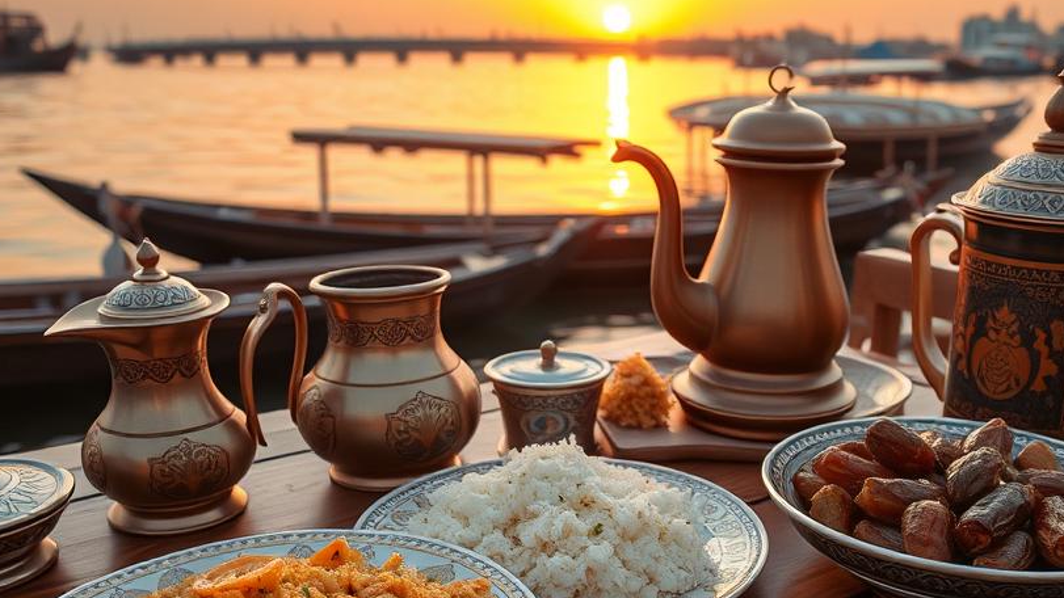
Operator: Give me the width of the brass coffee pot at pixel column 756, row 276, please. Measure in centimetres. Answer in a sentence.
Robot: The brass coffee pot at pixel column 756, row 276 has a width of 14.2 centimetres.
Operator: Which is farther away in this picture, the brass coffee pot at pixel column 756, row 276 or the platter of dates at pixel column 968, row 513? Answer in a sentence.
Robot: Between the brass coffee pot at pixel column 756, row 276 and the platter of dates at pixel column 968, row 513, the one lying at greater depth is the brass coffee pot.
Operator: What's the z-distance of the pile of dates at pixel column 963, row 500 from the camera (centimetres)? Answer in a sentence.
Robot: The image puts the pile of dates at pixel column 963, row 500 at a depth of 63.5 centimetres.
